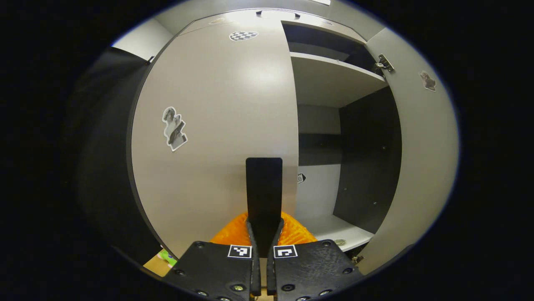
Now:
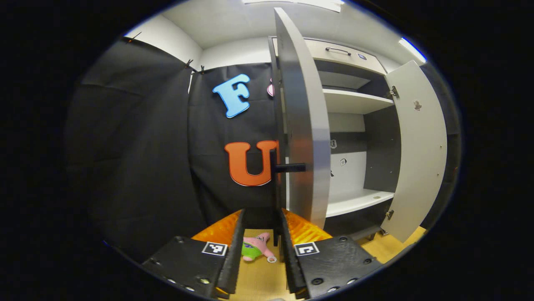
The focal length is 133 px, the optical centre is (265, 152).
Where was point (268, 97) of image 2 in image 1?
hidden
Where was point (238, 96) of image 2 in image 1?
hidden
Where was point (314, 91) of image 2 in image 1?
moved
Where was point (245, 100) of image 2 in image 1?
hidden
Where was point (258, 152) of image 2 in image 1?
hidden
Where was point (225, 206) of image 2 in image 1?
hidden
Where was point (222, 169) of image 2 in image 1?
hidden
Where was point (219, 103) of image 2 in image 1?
hidden
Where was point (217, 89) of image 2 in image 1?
hidden
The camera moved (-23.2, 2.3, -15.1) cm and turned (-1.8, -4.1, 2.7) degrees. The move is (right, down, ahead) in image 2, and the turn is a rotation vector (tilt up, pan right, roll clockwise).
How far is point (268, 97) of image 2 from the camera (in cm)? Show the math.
Match in image 1: hidden, so can't triangulate
Estimated depth ~ 77.5 cm
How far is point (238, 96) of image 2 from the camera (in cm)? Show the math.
Match in image 1: hidden, so can't triangulate
Estimated depth ~ 78.0 cm
